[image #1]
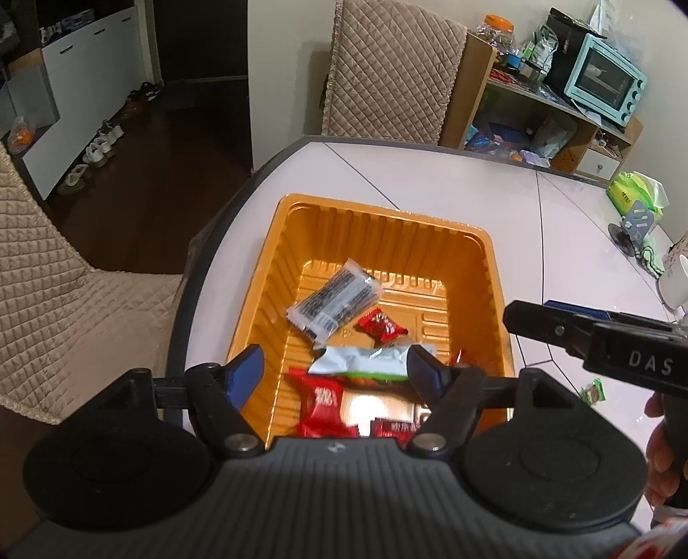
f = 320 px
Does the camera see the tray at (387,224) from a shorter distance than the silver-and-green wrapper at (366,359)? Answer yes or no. no
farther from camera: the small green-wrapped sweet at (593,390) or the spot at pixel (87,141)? spot at pixel (87,141)
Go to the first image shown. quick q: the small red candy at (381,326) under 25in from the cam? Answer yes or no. yes
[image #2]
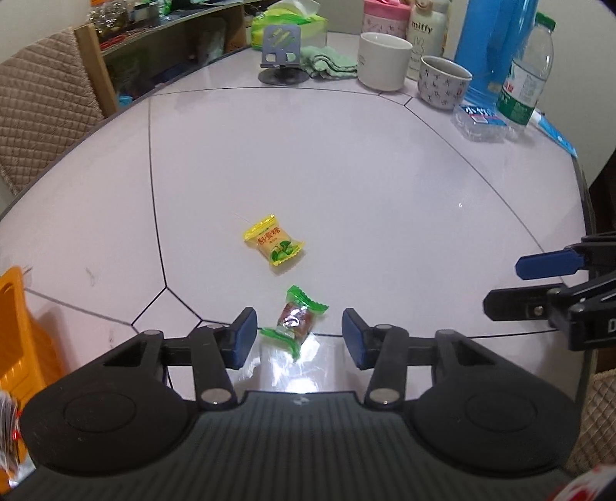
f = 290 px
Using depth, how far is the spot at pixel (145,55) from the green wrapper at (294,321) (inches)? 53.4
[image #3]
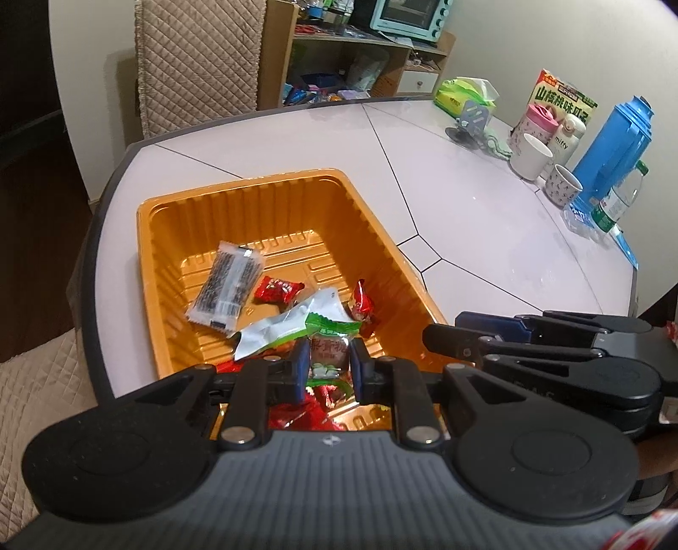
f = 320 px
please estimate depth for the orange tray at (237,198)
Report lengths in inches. 11.4
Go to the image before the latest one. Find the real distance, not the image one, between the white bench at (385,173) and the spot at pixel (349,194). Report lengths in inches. 2.2
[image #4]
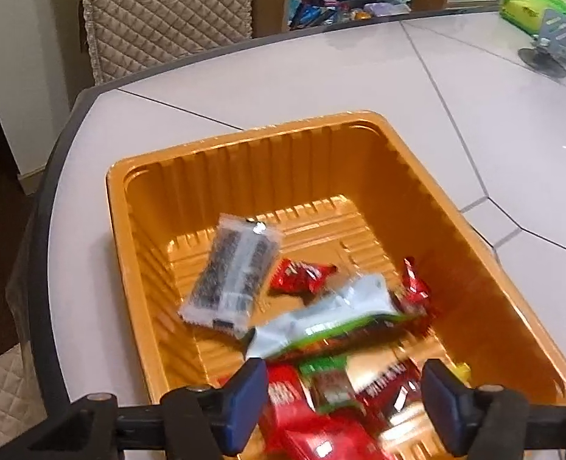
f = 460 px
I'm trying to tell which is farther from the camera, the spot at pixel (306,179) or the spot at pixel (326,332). spot at pixel (306,179)
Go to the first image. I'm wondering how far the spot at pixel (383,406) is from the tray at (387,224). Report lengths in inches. 6.7
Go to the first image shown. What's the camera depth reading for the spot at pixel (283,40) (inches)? 38.5
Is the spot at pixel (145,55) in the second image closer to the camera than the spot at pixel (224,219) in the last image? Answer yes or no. no
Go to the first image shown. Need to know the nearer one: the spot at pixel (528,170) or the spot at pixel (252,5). spot at pixel (528,170)
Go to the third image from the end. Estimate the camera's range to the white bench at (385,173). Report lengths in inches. 11.5
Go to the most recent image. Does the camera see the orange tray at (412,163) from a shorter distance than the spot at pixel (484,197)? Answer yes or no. yes
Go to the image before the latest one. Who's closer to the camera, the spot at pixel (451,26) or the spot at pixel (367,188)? spot at pixel (367,188)
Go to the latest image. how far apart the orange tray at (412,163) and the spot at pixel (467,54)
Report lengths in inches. 15.3
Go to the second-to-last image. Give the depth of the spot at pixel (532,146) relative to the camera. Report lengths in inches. 21.3
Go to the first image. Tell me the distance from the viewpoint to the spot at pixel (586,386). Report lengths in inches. 11.0
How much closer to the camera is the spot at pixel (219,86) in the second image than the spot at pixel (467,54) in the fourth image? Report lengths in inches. 7.0
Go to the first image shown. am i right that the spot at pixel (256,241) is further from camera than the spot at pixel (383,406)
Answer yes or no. yes
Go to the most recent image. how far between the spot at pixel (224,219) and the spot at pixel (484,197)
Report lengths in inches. 9.4
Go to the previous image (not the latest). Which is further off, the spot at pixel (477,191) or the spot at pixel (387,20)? spot at pixel (387,20)
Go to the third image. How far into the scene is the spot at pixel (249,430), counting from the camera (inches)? 2.4
